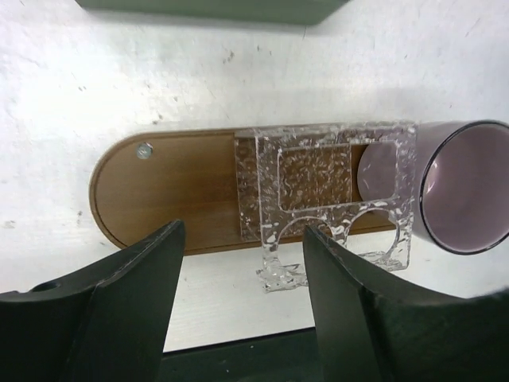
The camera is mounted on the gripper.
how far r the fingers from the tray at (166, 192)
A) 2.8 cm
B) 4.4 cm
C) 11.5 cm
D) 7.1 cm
C) 11.5 cm
